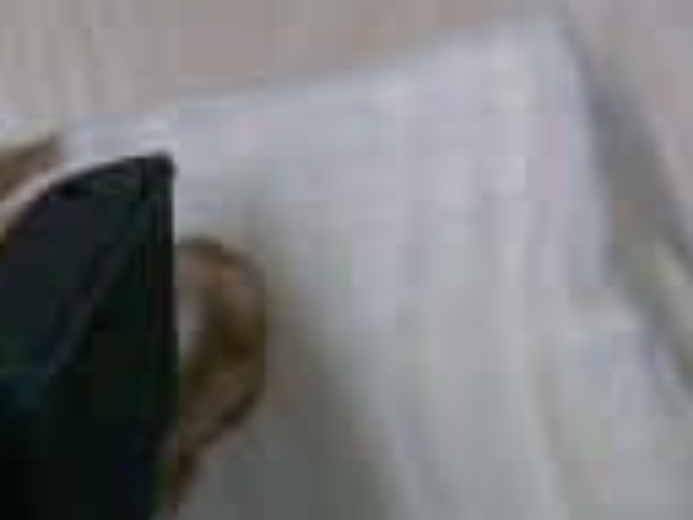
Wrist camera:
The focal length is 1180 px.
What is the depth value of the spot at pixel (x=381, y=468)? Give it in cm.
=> about 12 centimetres
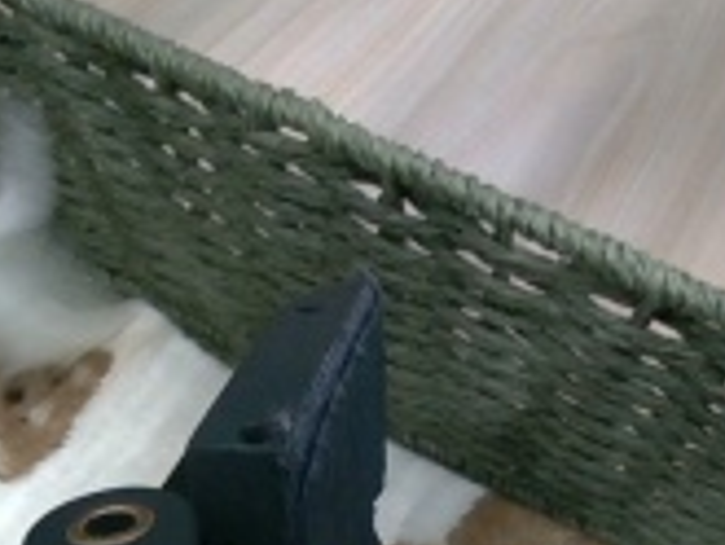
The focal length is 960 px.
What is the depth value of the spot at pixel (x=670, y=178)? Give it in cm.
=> about 31 centimetres
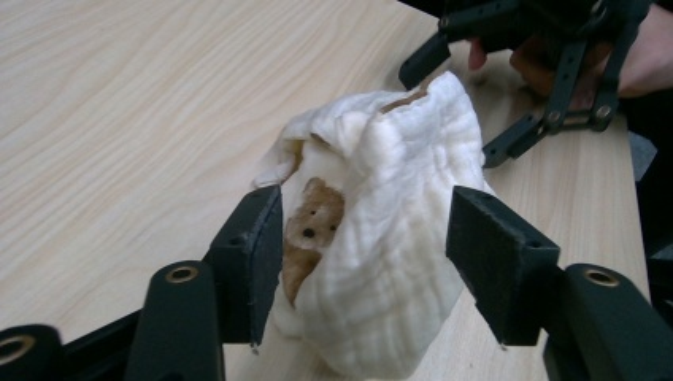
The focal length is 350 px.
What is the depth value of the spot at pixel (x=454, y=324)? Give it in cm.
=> about 17 centimetres
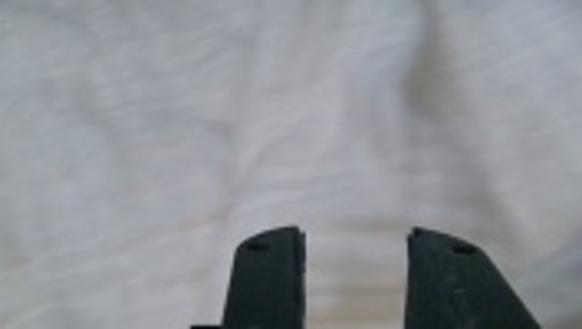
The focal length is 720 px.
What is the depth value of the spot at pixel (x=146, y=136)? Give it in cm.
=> about 20 centimetres
